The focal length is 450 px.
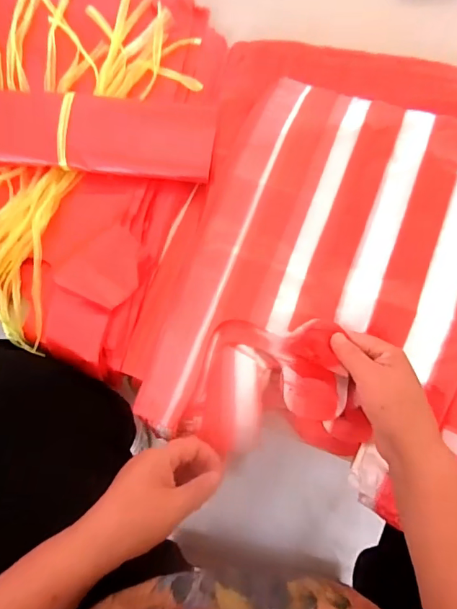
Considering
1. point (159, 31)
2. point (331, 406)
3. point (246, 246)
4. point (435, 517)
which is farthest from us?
point (159, 31)

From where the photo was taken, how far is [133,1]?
0.625 metres

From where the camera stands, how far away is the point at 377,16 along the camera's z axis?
2.302 ft

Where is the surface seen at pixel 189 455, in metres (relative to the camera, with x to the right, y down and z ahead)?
(-0.035, 0.138, 0.414)

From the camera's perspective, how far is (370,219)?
50.8cm

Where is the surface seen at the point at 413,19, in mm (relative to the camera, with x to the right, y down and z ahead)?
(282, -433, 686)

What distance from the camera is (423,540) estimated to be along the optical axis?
34.5 centimetres

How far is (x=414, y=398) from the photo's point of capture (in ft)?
1.262

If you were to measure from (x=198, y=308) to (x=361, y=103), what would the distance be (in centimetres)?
32.3

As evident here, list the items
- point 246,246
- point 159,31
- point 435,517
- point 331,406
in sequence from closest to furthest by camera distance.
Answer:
point 435,517 → point 331,406 → point 246,246 → point 159,31

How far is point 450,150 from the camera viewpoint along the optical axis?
52.5cm

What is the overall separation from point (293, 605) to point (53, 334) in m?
0.355

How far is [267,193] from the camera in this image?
0.517 m

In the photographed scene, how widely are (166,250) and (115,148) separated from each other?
14.4cm

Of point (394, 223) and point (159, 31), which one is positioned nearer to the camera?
point (394, 223)

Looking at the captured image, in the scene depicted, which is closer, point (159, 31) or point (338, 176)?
point (338, 176)

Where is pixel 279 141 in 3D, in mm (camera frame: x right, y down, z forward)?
(60, -189, 529)

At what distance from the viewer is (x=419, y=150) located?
0.526m

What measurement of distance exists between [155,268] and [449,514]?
38.4 cm

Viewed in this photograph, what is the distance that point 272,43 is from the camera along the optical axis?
617 millimetres

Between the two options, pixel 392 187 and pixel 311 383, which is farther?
pixel 392 187

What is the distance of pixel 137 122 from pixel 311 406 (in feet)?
1.354

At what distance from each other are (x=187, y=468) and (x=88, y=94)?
473 millimetres
